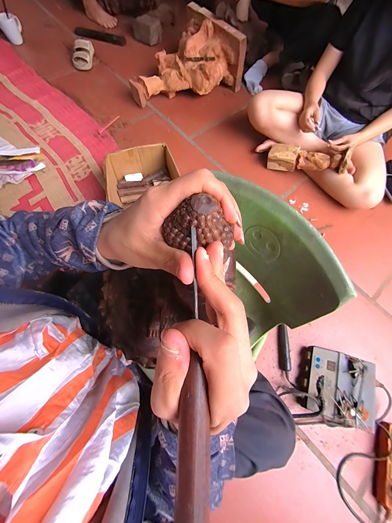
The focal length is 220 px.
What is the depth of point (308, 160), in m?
0.86
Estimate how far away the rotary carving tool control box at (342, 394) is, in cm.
62.9
